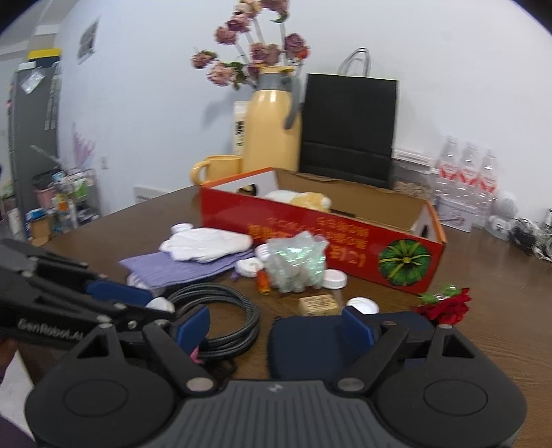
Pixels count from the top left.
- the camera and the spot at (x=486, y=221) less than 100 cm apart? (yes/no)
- yes
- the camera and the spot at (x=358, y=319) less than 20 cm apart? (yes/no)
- yes
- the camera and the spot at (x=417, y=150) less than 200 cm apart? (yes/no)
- yes
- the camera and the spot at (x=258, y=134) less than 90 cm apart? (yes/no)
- yes
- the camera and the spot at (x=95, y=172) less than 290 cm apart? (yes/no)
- yes
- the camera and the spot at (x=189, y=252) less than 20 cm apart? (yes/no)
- no
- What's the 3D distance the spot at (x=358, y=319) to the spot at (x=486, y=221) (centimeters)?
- 69.5 cm
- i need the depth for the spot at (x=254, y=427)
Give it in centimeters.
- 4.2 cm
